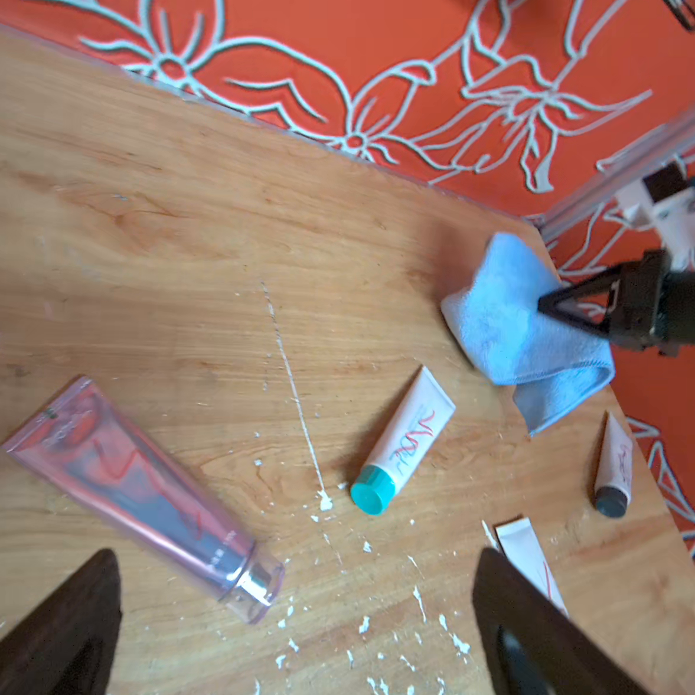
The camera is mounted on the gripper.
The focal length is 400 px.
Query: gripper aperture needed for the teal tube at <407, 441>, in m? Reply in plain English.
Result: 0.039m, roughly.
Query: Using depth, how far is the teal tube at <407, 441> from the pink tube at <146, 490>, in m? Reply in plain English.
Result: Around 0.199m.
